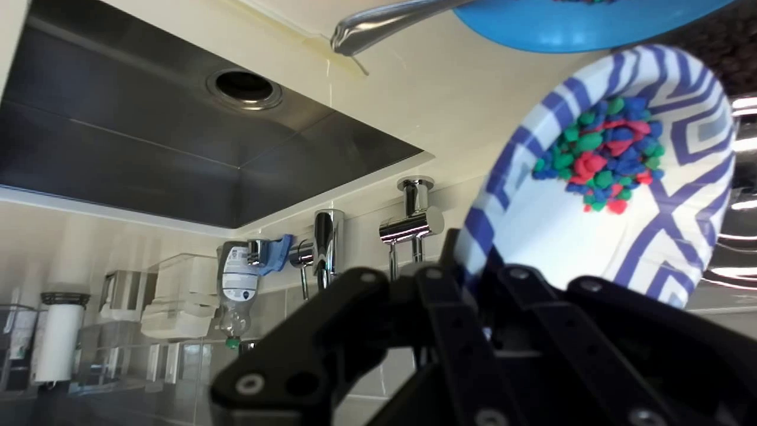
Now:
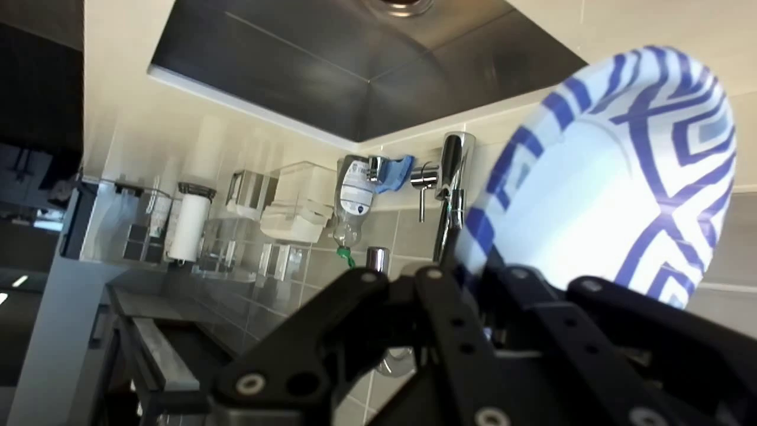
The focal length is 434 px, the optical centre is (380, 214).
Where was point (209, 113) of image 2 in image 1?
[62, 221]
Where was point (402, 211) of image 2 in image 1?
[289, 289]
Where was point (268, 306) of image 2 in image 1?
[166, 416]
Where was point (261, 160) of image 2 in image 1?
[137, 257]
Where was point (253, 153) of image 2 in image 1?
[126, 251]
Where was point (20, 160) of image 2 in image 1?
out of view
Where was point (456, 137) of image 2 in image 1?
[325, 214]
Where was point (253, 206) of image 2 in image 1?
[131, 307]
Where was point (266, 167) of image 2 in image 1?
[143, 263]
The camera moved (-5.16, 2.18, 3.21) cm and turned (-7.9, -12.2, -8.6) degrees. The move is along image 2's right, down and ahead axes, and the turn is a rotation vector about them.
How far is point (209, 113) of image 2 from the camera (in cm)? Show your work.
In image 1: (62, 221)
Lens distortion: small
With the camera's turn undone = (62, 221) rotated by (7.9, 12.2, 8.6) degrees = (190, 127)
Parallax in x = 190 - 209 = -19 px
Pixels from centre = 190 - 380 = -190 px
Depth = (focal length * move right - pixels from centre * move ahead) / parallax = (434 * (-5.16) - (-190) * 3.21) / (-19) = (-2239.44 - (-609.9)) / (-19) = -1629.54 / (-19) = 85.8 cm
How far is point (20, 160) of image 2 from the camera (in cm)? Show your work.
In image 1: out of view, so can't triangulate
Depth by eye: about 237.5 cm
